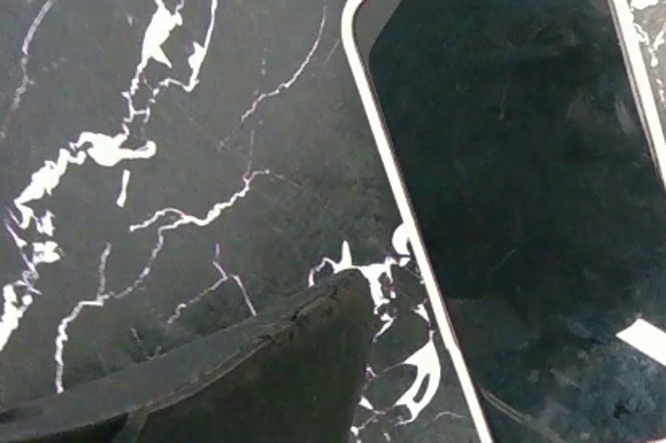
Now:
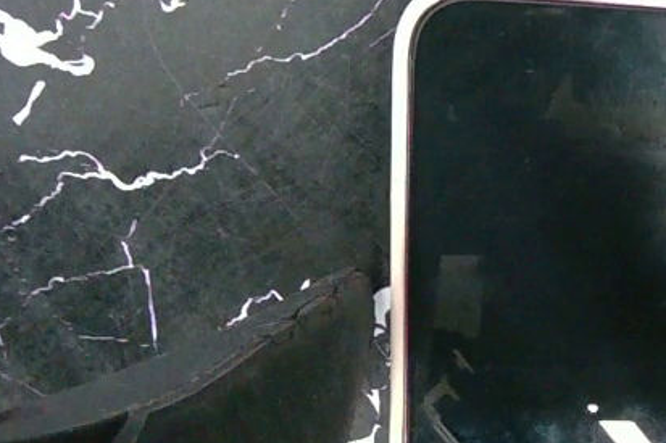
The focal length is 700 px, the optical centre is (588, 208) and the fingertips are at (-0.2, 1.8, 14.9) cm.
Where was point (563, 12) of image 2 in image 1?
out of view
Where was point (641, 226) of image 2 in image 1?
[551, 108]
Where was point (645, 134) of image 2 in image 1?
[530, 40]
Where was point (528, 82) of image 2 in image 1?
[437, 35]
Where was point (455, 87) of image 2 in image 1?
[392, 57]
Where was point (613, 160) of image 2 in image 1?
[516, 65]
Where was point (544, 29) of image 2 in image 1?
out of view
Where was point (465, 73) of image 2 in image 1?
[394, 45]
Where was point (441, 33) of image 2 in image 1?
[368, 24]
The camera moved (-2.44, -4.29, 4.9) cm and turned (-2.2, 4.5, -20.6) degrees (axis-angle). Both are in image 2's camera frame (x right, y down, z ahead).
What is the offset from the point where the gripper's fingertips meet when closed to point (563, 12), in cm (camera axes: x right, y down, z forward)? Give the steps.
In image 1: out of view, so can't triangulate
Depth by eye ≈ 13.2 cm
Right of the camera = (x - centre x) · depth / focal length = (563 - 588) · 13.2 / 700 = -0.5 cm
Down from the camera = (y - centre y) · depth / focal length = (12 - 208) · 13.2 / 700 = -3.7 cm
From the fingertips = (right, down, depth) - fingertips = (-0.5, -3.7, 13.2) - (-0.2, 1.8, 14.9) = (-0.3, -5.5, -1.7) cm
Between the fingers? no
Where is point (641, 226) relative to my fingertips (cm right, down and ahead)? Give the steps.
In image 1: (551, 108)
Lens distortion: small
Without the rotation = (551, 108) rotated by (2.2, -4.5, 20.6) degrees = (539, 64)
Parallax in y = 64 - 226 = -162 px
Pixels from centre = 64 - 208 = -144 px
Depth = (focal length · move down - pixels from centre · move ahead) / parallax = (700 · (-4.29) - (-144) · 4.9) / (-162) = (-3003 - (-705.6)) / (-162) = -2297.4 / (-162) = 14.2 cm
Right of the camera = (x - centre x) · depth / focal length = (641 - 588) · 14.2 / 700 = 1.1 cm
Down from the camera = (y - centre y) · depth / focal length = (226 - 208) · 14.2 / 700 = 0.4 cm
From the fingertips = (right, down, depth) - fingertips = (1.1, 0.4, 14.2) - (-0.2, 1.8, 14.9) = (1.3, -1.4, -0.7) cm
Between the fingers? maybe
